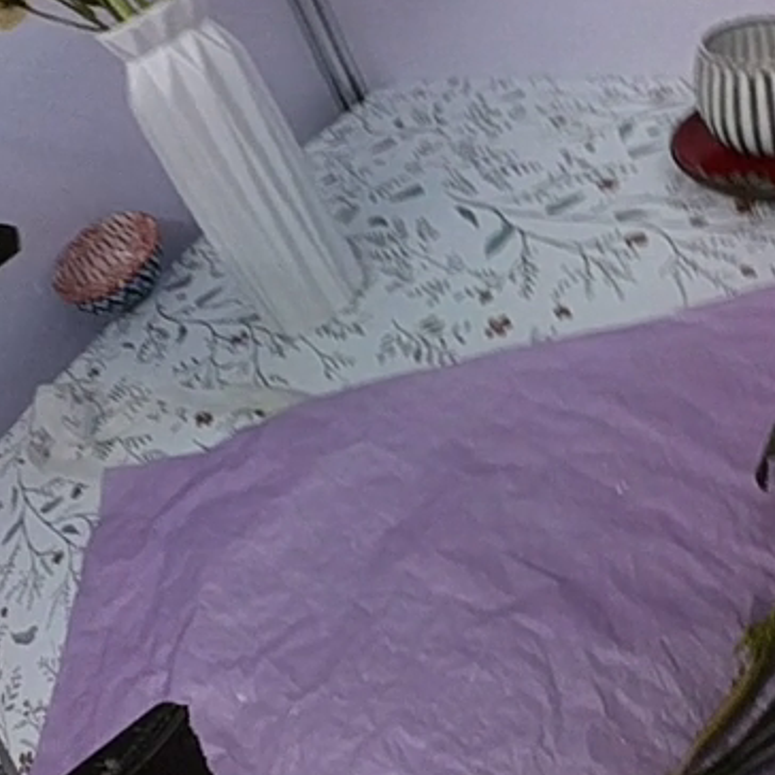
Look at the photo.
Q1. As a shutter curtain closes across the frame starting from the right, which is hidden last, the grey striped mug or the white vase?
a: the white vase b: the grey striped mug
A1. a

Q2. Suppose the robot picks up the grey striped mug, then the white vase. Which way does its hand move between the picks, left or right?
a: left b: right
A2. a

